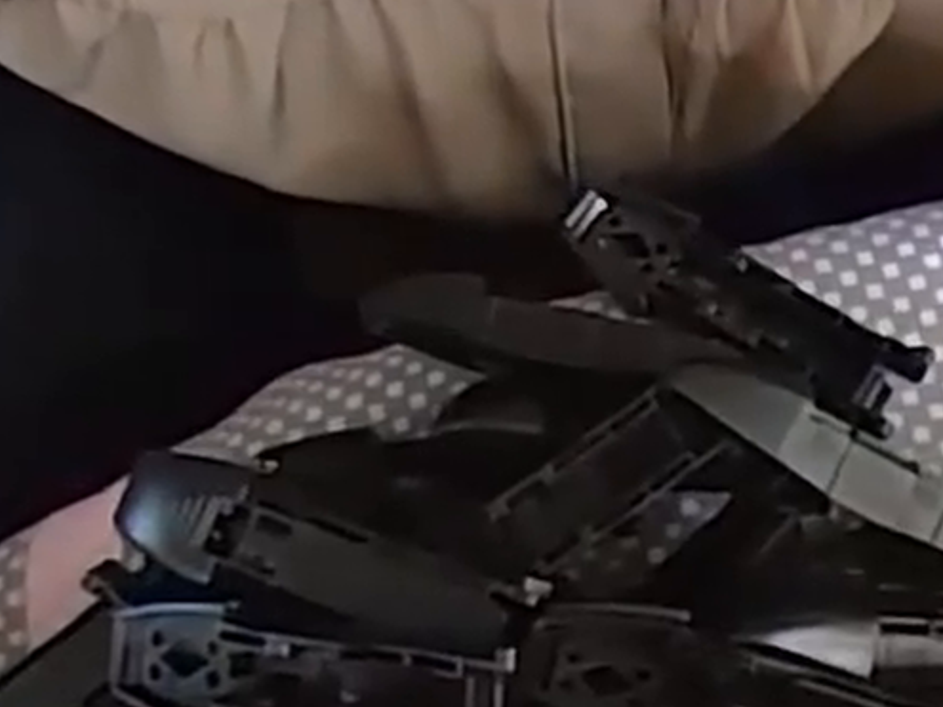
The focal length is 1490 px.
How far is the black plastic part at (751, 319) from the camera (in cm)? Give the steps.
Edge pixels: (570, 208), (891, 393)
Physical size ≈ 6.7 cm
Size in pixels = √((891 − 570)² + (393 − 208)²) = 370 px
Distance from the camera = focal length × physical size / size in pixels = 1490 × 6.7 / 370 = 27.0 cm
